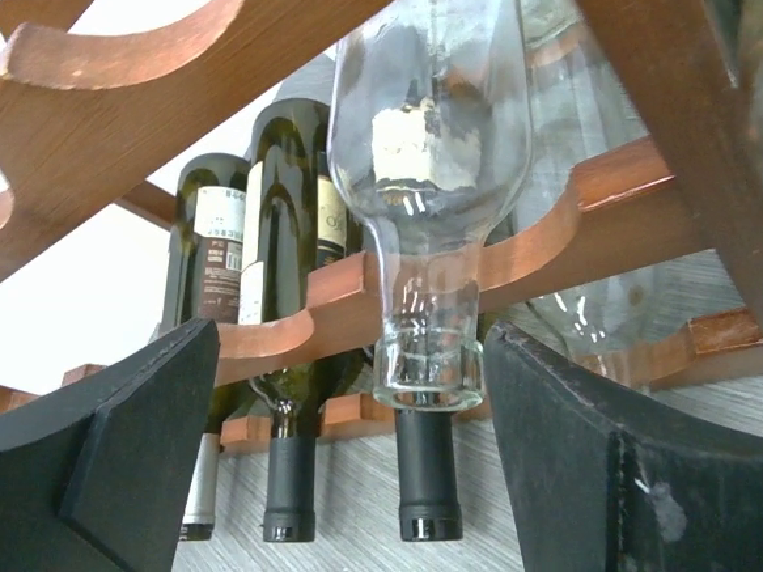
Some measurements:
If we cropped this photo down to only its left half, would the part of the wine rack located at x=76, y=110 still be in it?
Answer: yes
If this photo were mirrored left to right, would the bottle located at x=207, y=228 end up on the right half?
Answer: yes
